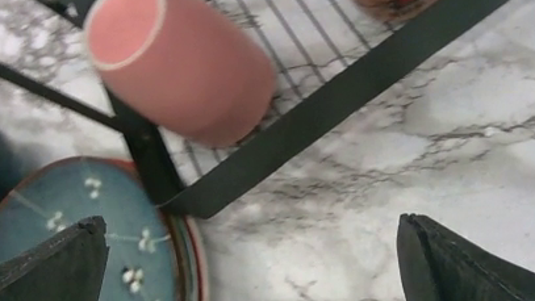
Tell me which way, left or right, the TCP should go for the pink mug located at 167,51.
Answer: Left.
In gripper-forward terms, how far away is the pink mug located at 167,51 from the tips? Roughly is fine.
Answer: 0.13 m.
